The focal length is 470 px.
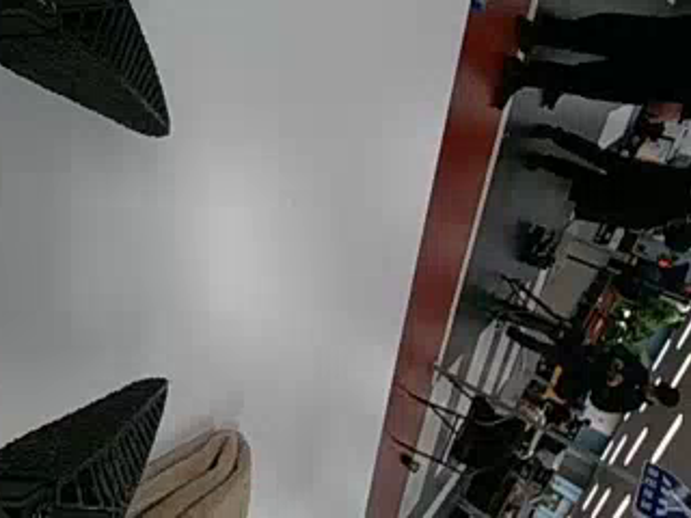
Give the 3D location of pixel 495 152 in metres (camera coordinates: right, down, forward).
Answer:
(0.942, -0.670, 2.903)

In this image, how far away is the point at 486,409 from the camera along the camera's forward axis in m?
3.388

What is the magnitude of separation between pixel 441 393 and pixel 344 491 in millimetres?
3563

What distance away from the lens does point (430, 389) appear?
379.0cm

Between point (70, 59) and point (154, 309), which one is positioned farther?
point (154, 309)

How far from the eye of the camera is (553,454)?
7.491 m

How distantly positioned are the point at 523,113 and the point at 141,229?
316.2cm

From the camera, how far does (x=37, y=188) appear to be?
199 millimetres

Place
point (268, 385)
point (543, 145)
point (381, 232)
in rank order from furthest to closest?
point (543, 145) → point (381, 232) → point (268, 385)

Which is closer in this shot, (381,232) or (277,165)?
(277,165)

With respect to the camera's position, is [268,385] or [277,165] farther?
[268,385]

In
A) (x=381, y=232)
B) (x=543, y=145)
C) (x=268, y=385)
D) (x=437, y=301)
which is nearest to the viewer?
(x=268, y=385)

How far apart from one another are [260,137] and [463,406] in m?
4.571

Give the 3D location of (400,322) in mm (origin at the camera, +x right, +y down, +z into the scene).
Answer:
(69, 79, 581)

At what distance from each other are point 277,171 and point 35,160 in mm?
141

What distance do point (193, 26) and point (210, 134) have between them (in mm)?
54

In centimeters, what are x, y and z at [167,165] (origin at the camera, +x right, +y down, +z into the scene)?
(-9.1, -4.8, 24.2)

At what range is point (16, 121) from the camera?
18.4 cm

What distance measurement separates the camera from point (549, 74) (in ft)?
7.852

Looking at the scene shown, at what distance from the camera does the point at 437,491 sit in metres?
5.714

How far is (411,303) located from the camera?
2774 millimetres

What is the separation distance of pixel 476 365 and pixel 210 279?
185.52 inches

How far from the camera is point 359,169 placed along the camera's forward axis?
1.245 feet
